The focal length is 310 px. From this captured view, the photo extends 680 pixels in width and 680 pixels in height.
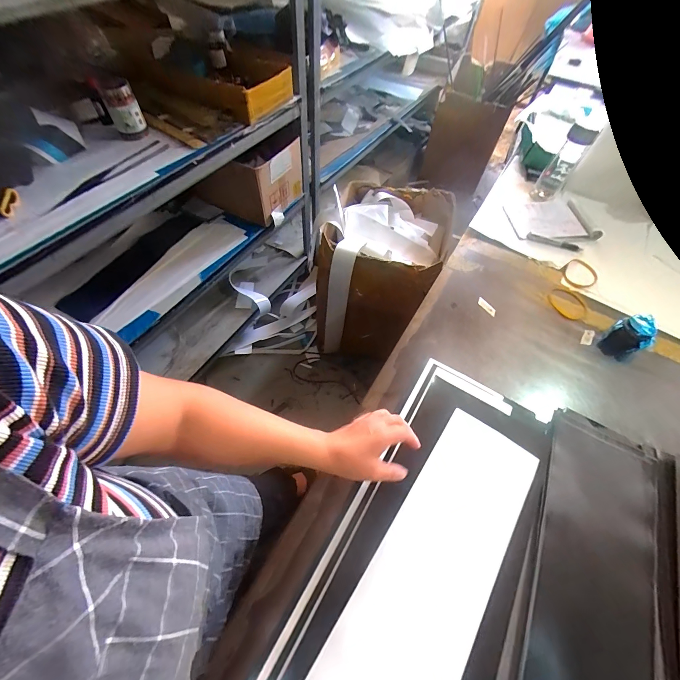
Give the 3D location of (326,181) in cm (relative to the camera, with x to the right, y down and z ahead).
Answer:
(-6.7, -80.5, 159.7)

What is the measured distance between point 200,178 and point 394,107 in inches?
55.91

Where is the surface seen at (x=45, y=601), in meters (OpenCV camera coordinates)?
(-0.138, 0.123, 0.147)

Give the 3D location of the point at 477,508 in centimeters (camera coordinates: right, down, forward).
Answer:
(20.1, 24.6, 45.9)

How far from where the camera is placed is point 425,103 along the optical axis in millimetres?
2244

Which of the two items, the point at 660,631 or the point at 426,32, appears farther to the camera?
the point at 426,32

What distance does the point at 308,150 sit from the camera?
1.483m

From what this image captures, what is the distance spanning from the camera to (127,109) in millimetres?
834

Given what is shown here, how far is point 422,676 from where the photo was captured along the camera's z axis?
357 millimetres

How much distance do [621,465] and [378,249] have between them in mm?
944

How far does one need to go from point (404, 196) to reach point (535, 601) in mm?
1410

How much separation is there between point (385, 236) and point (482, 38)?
1.767m

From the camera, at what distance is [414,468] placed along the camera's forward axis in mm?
481

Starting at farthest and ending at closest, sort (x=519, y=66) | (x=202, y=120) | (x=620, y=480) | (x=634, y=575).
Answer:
(x=519, y=66) → (x=202, y=120) → (x=620, y=480) → (x=634, y=575)

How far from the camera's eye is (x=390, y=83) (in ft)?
5.927

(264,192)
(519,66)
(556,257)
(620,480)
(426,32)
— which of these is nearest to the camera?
(620,480)

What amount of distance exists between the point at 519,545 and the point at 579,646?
0.347 ft

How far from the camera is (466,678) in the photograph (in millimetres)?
356

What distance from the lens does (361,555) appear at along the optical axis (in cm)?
42.5

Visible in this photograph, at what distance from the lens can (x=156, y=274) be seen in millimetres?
1380

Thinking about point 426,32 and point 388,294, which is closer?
point 388,294

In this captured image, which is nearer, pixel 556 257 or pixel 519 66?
pixel 556 257

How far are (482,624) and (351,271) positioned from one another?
1018mm
